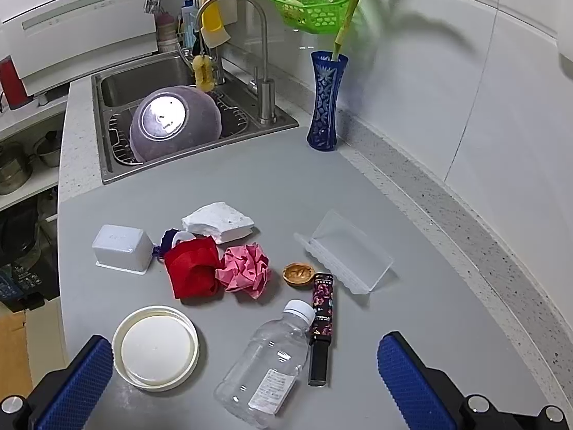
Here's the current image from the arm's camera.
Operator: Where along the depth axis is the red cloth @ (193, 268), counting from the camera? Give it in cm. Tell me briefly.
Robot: 33.2 centimeters from the camera.
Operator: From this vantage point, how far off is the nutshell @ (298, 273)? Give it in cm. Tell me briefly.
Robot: Approximately 37.4 centimeters.
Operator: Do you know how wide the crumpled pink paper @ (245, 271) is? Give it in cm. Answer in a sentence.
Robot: That'd be about 5.9 centimeters.
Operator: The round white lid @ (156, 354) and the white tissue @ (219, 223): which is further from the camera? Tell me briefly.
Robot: Farther: the white tissue
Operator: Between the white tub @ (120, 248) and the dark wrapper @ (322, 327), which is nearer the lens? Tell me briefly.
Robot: The dark wrapper, I think.
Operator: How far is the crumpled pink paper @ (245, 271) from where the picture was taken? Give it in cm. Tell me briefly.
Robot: Around 35.3 centimeters.
